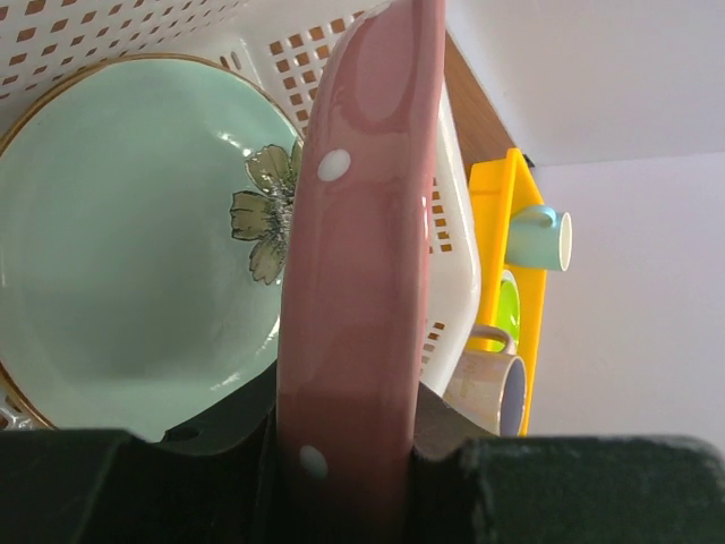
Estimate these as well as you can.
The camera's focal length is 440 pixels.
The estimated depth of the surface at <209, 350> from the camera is 24cm.
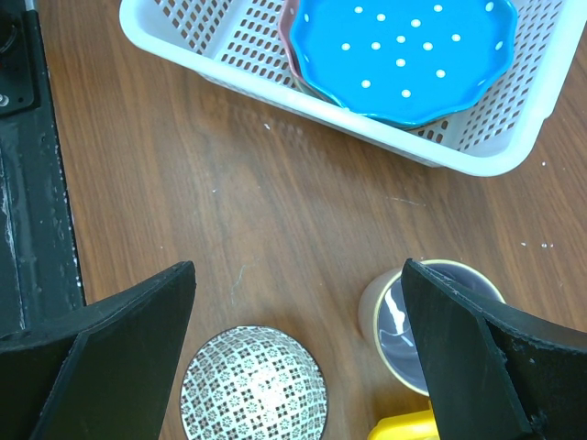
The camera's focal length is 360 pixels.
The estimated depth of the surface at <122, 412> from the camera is 9cm.
